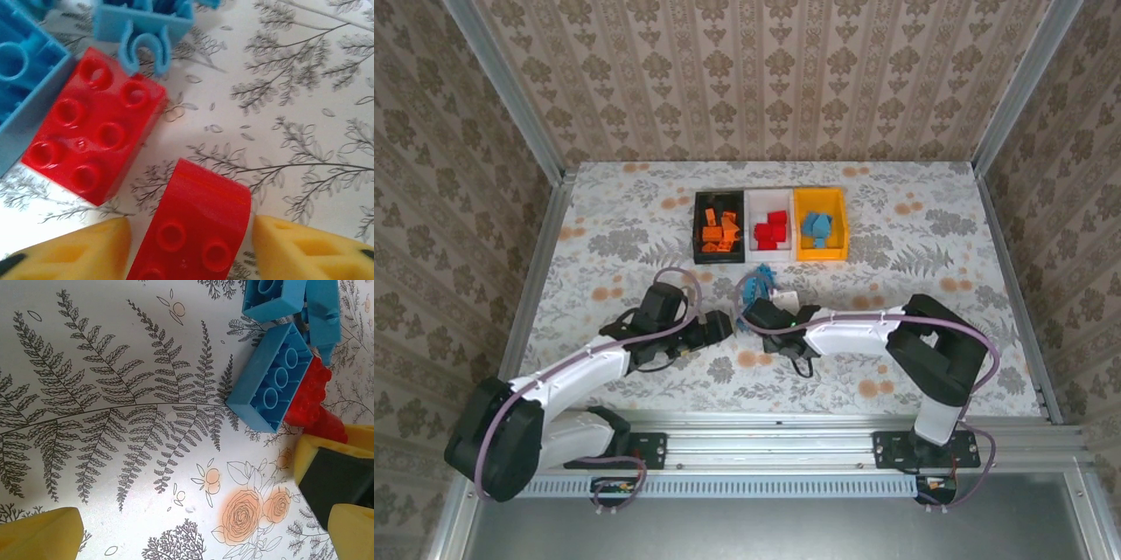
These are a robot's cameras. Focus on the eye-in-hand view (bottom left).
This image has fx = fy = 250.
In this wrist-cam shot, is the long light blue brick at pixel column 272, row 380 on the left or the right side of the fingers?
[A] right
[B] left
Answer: [A] right
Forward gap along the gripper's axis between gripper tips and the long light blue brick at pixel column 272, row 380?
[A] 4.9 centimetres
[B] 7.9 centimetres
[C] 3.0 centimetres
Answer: [B] 7.9 centimetres
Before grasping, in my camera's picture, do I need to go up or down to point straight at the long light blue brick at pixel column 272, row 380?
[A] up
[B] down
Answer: [A] up
